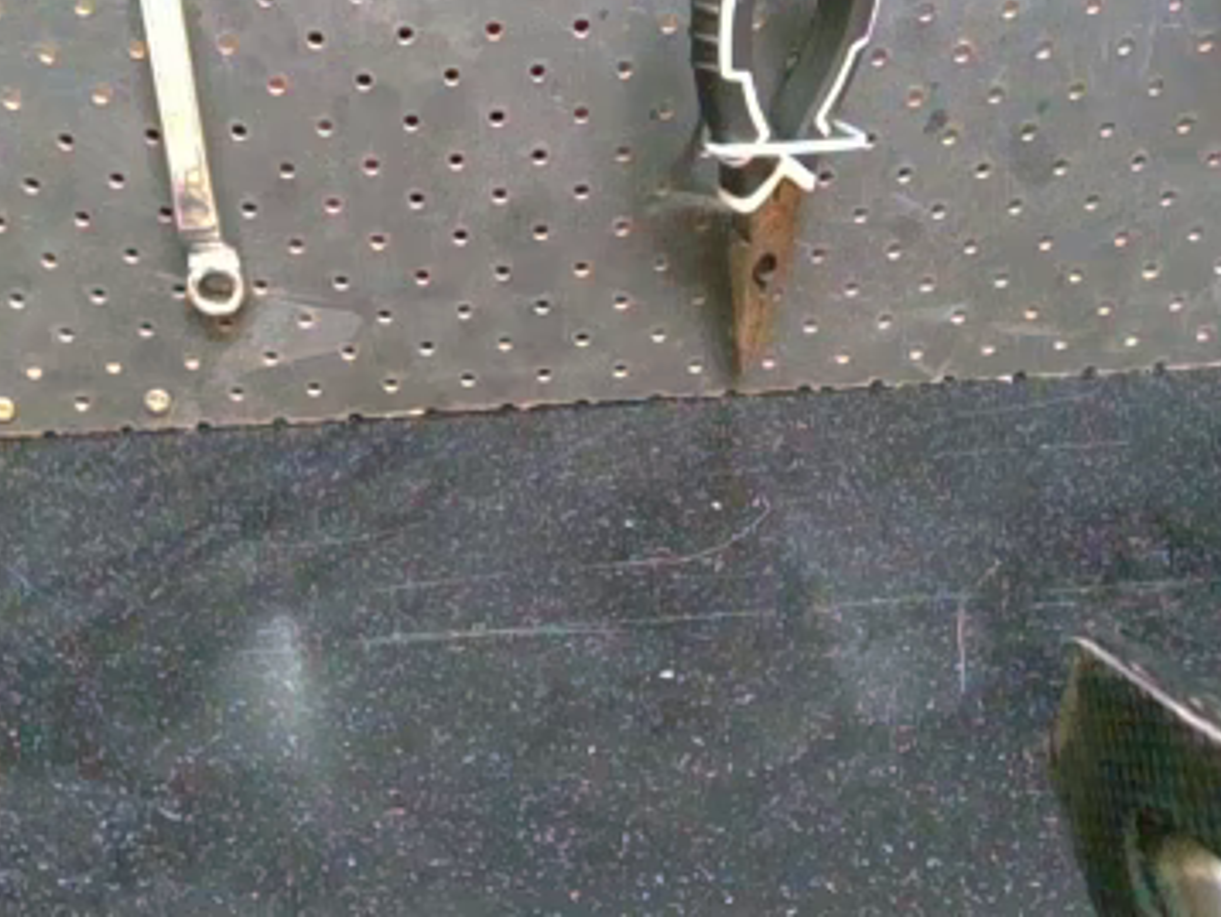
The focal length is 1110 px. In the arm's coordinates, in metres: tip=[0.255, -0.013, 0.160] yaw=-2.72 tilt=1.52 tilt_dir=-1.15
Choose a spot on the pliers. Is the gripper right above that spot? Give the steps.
Pliers: pixel (774, 131)
Going straight down, the gripper lands: below the picture
Offset right in the picture ≈ 0.066 m
Offset up in the picture ≈ 0.239 m
Picture right, in the arm's axes = (cos(yaw), sin(yaw)) = (cos(-2.72), sin(-2.72)) = (-0.912, -0.409)
Picture up, in the arm's axes = (-sin(yaw), cos(yaw)) = (0.409, -0.912)
Move = offset right × picture right + offset up × picture up = 0.066 × (-0.912, -0.409) + 0.239 × (0.409, -0.912) = (0.038, -0.245) m
Goal = tip + move = (0.255, -0.013) + (0.038, -0.245) = (0.293, -0.258) m
Distance to move = √(0.038² + (-0.245)²) = 0.248 m
Lined up (within 0.02 m)? 0.248 ≥ 0.02, so no
